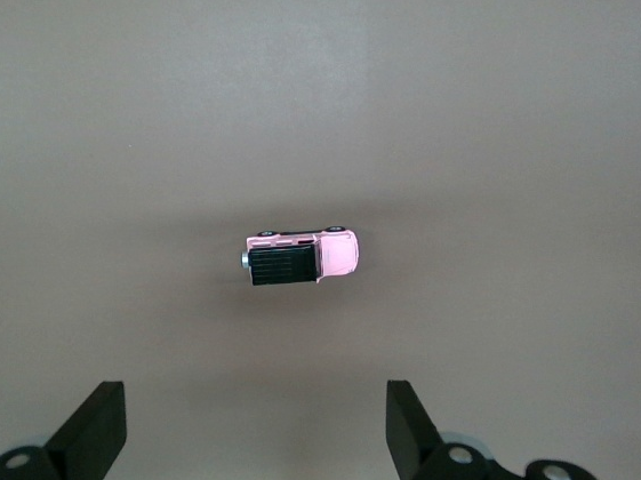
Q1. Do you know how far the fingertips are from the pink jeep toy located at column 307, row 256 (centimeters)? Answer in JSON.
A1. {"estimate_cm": 28.6}

